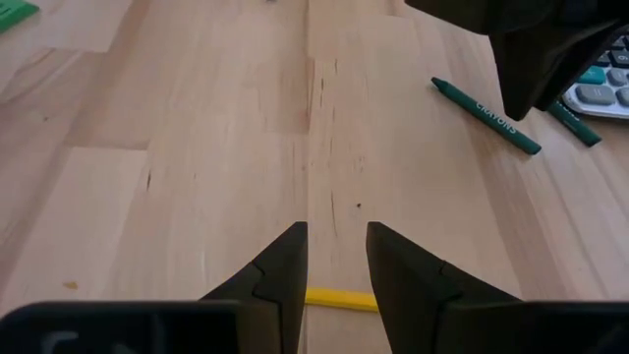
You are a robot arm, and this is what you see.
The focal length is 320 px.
Along the gripper's pointing direction, how far is the fingertip plane from the thin yellow stick @ (338, 297)? A rough figure will do.
Answer:
roughly 3 cm
Up or down, going by the wrist camera, to point the end effector at the thin yellow stick @ (338, 297)?
Answer:
down
